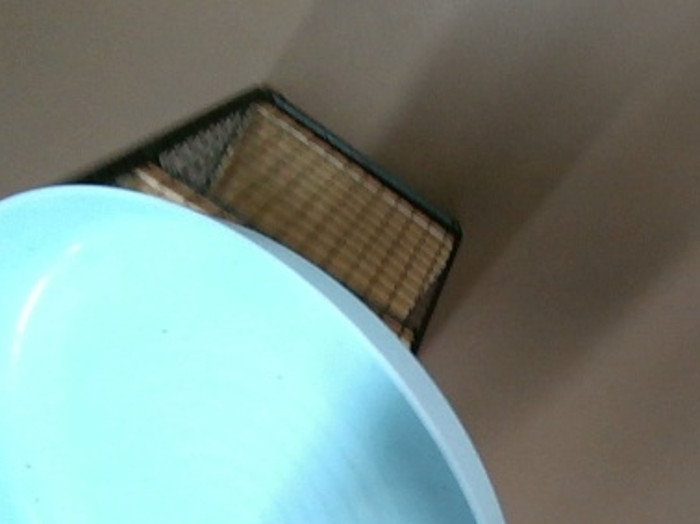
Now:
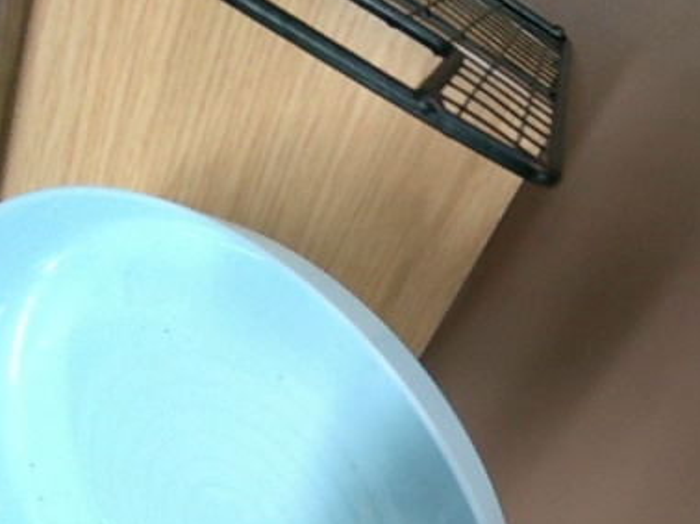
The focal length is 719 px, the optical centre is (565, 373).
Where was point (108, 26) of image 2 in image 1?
hidden
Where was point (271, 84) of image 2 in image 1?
hidden
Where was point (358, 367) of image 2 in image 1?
moved
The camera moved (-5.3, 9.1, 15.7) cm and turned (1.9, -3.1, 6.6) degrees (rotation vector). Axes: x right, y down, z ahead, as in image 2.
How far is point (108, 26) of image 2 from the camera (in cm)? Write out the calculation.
Same point in image 1: hidden, so can't triangulate
Depth by eye ≈ 20.7 cm
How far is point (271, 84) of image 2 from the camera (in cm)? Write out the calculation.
Same point in image 1: hidden, so can't triangulate
Depth by eye ≈ 21.5 cm
